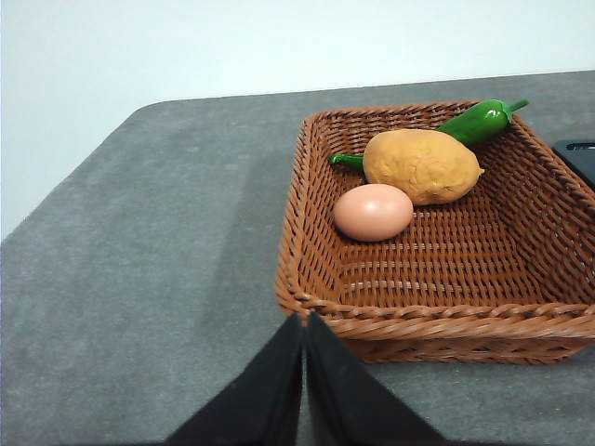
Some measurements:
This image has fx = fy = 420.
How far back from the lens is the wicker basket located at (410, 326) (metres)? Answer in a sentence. It's roughly 0.191 m from the lens.
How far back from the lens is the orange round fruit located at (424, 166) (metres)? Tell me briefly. Close to 0.325 m.
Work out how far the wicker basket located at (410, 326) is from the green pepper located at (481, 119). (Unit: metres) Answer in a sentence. They're about 0.247 m apart.
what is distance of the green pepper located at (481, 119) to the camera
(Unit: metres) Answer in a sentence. The depth is 0.367 m.
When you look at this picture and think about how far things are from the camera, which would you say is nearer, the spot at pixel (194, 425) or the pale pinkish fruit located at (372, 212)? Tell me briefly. The spot at pixel (194, 425), it seems.
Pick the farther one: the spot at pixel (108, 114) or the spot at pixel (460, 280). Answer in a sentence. It's the spot at pixel (108, 114).
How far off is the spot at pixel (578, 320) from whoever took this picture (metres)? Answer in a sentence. I'd estimate 0.186 m.
